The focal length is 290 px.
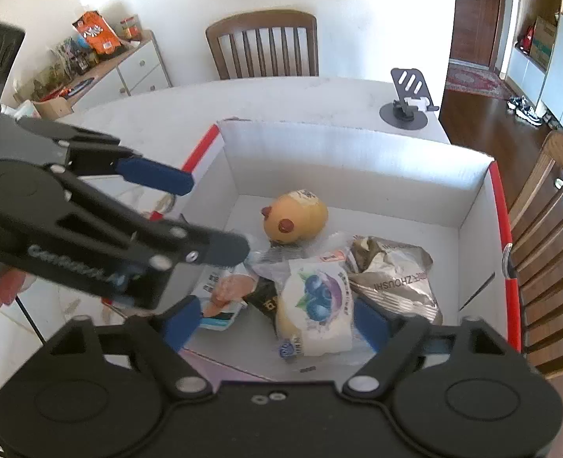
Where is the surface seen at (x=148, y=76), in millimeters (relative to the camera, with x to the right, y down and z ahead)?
(-588, -681, 1086)

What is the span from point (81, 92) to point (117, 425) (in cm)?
108.6

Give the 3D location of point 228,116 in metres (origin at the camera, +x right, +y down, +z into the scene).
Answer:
(-0.094, -0.203, 0.495)

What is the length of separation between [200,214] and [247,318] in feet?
0.370

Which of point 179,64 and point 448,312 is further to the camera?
point 179,64

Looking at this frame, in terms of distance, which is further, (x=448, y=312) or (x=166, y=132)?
(x=166, y=132)

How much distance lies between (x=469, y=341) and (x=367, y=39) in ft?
4.087

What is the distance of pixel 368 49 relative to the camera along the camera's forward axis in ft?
3.316

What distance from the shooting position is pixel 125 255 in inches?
3.44

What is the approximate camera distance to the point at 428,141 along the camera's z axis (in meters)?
0.229

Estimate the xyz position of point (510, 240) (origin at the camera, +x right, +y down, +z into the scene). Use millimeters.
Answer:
(166, 8, 164)

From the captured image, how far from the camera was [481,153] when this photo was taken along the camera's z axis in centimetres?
21.2

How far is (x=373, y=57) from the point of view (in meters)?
1.033

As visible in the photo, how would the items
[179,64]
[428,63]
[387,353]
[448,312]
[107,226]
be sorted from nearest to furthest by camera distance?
[387,353], [107,226], [448,312], [428,63], [179,64]

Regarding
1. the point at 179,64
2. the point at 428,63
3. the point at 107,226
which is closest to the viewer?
the point at 107,226

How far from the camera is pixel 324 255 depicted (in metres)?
0.221

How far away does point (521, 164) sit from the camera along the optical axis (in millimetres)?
1333

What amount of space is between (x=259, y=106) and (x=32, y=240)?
48.9 cm

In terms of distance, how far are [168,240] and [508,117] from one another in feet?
8.092

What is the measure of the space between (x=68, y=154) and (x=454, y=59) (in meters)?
3.095

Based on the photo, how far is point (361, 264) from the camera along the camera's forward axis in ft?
0.863

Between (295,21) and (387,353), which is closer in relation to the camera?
(387,353)

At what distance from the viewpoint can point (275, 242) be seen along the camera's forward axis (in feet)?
0.905
